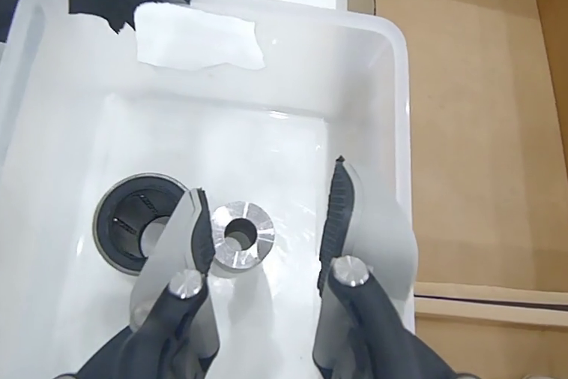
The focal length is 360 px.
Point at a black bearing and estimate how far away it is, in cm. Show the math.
Position in the image: (127, 221)
Endpoints: (106, 261), (154, 174)
Size in the image = sqrt((154 - 106)^2 + (261 - 174)^2) = 99 px
True size: about 4.8 cm
Distance = focal length * true size / size in the image = 360 * 4.8 / 99 = 17.5 cm
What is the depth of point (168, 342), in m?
0.07
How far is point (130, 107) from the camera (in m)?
0.26
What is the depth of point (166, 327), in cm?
7.8
